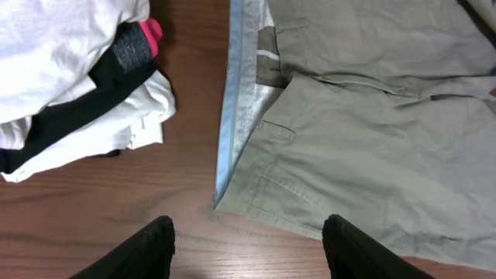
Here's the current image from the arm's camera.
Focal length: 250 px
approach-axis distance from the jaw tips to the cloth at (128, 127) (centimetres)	20.0
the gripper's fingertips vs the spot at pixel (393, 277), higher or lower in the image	higher
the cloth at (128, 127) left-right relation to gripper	left
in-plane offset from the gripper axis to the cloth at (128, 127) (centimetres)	left: 14.4, then down: 4.5
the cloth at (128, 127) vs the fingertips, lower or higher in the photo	higher
